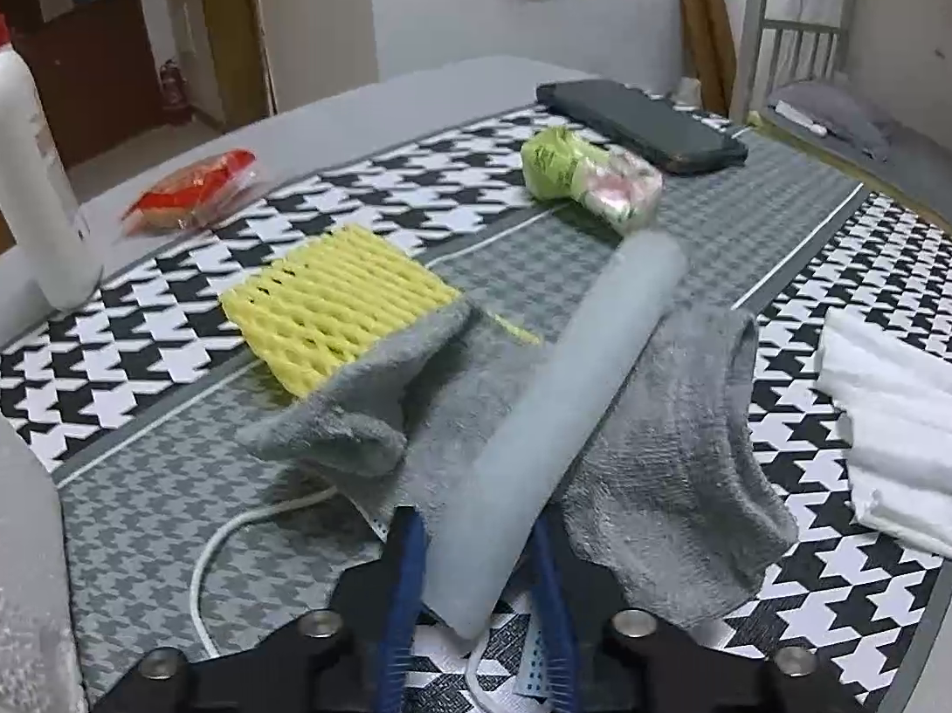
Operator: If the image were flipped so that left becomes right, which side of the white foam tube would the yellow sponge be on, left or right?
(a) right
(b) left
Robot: (a) right
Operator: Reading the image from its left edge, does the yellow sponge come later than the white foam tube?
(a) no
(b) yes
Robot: (a) no
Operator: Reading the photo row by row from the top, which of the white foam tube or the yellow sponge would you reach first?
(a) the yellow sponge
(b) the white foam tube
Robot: (a) the yellow sponge
